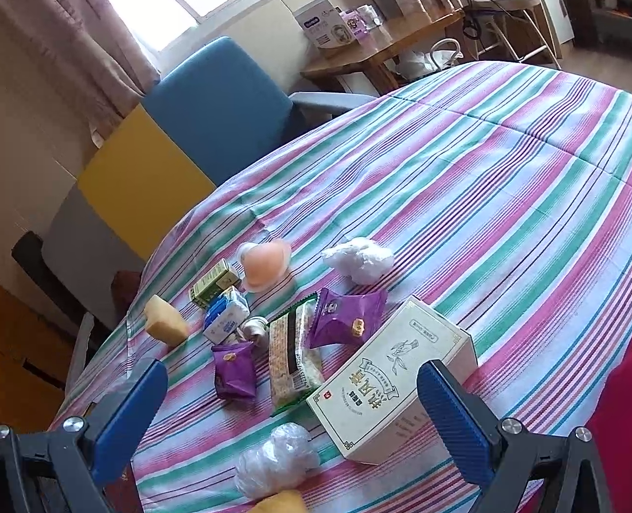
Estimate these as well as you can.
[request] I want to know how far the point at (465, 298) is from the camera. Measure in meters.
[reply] 0.211m
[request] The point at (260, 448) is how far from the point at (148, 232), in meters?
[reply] 0.941m
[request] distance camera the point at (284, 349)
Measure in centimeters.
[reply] 24.8cm
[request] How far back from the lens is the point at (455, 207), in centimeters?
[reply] 27.3cm
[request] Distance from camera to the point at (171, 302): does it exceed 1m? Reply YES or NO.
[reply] NO
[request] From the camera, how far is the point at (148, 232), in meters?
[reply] 0.919m
